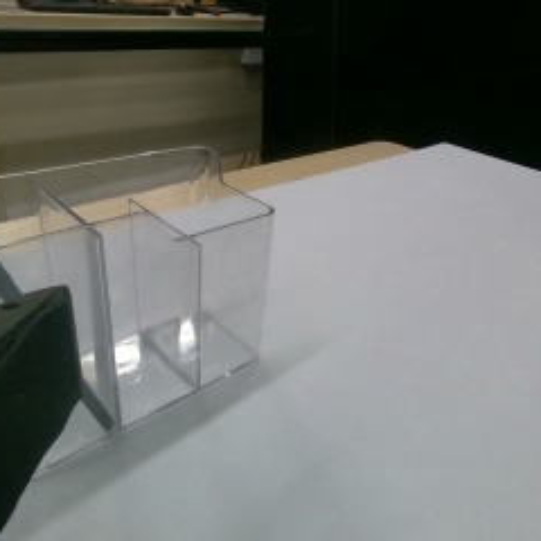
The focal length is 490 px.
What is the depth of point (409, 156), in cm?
62.6
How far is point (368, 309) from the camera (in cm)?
31.4
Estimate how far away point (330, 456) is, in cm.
21.2
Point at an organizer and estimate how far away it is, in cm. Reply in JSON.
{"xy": [129, 228], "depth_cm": 17.1}
